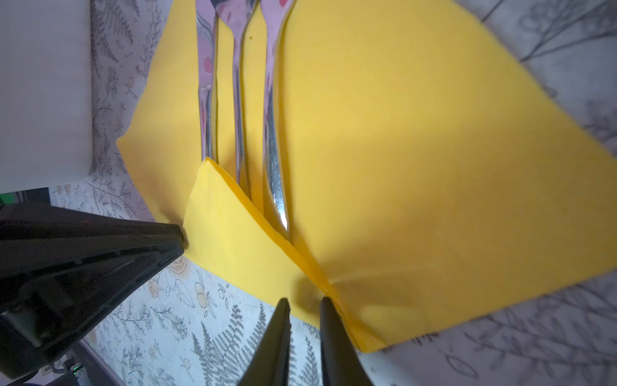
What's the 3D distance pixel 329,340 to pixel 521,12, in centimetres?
~10.4 centimetres
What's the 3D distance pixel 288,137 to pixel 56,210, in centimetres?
~13.6 centimetres
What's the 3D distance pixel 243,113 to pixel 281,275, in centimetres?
~7.7 centimetres
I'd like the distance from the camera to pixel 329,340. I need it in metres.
~0.070 metres
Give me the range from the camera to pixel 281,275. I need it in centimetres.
~10.4 centimetres
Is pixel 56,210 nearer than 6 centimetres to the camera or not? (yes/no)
no
